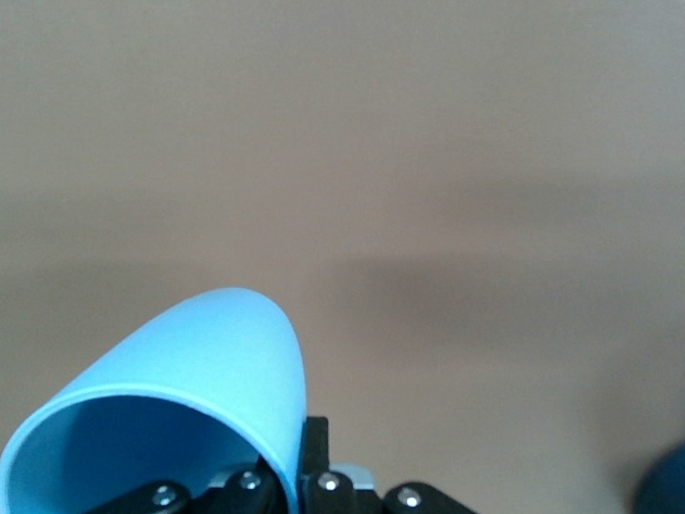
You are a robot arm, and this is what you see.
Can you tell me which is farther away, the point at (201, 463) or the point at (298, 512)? the point at (201, 463)
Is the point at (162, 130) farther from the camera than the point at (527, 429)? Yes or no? no
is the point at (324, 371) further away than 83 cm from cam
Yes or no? no
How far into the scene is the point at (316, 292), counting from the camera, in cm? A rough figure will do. 37 cm
